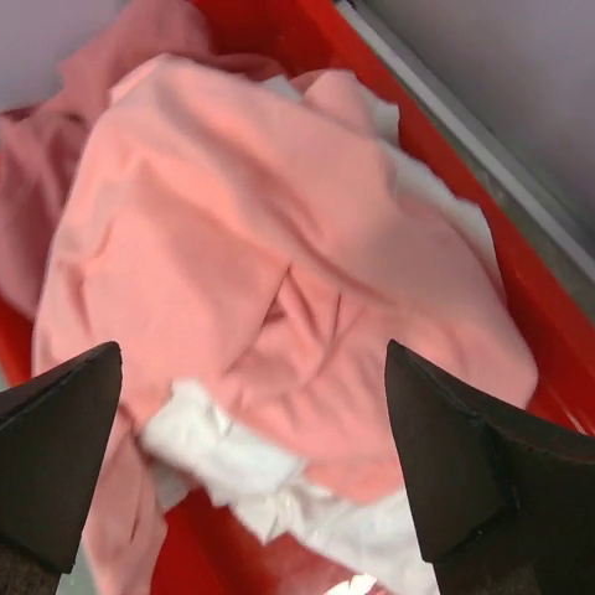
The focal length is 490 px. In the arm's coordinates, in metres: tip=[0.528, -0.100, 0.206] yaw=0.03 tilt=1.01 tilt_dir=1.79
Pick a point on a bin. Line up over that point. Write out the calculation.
Bin: pixel (586, 393)
Going straight down, the gripper lands at: (319, 352)
Error right in the picture ≈ 0.127 m
Error up in the picture ≈ -0.020 m
Picture right, in the arm's axes = (cos(yaw), sin(yaw)) = (cos(0.03), sin(0.03)) = (1.000, 0.030)
Picture up, in the arm's axes = (-sin(yaw), cos(yaw)) = (-0.030, 1.000)
Move = error right * picture right + error up * picture up = 0.127 * (1.000, 0.030) + (-0.020) * (-0.030, 1.000) = (0.128, -0.016) m
Target = tip + move = (0.528, -0.100) + (0.128, -0.016) = (0.656, -0.116) m
Distance to move = sqrt(0.128^2 + (-0.016)^2) = 0.129 m
Lined up to begin with (within 0.02 m)? 0.129 >= 0.02, so no
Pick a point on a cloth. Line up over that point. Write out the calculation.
Cloth: pixel (41, 136)
Going straight down, the gripper lands at: (319, 352)
Error right in the picture ≈ -0.165 m
Error up in the picture ≈ 0.127 m
Picture right, in the arm's axes = (cos(yaw), sin(yaw)) = (cos(0.03), sin(0.03)) = (1.000, 0.030)
Picture up, in the arm's axes = (-sin(yaw), cos(yaw)) = (-0.030, 1.000)
Move = error right * picture right + error up * picture up = -0.165 * (1.000, 0.030) + 0.127 * (-0.030, 1.000) = (-0.169, 0.122) m
Target = tip + move = (0.528, -0.100) + (-0.169, 0.122) = (0.359, 0.022) m
Distance to move = sqrt((-0.169)^2 + 0.122^2) = 0.208 m
Lined up to begin with (within 0.02 m)? 0.208 >= 0.02, so no
